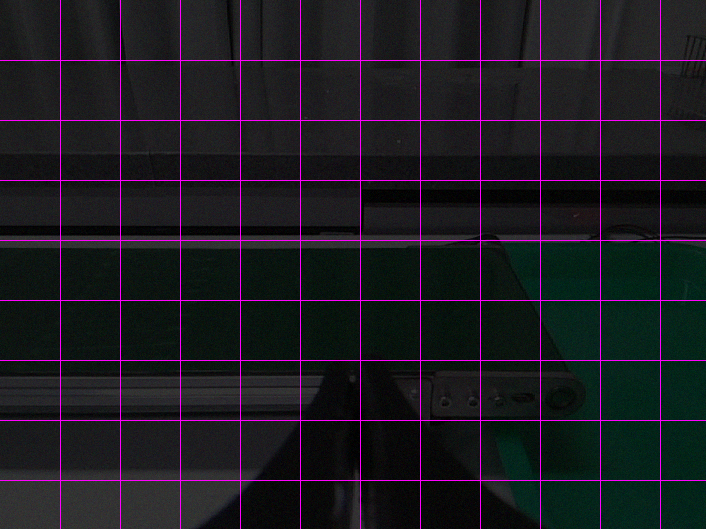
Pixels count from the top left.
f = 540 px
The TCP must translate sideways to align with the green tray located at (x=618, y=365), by 194 mm to the right.
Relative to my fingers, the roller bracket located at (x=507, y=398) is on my right.
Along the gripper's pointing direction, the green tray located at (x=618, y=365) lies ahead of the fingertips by 253 mm.
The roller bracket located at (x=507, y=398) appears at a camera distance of 292 mm.
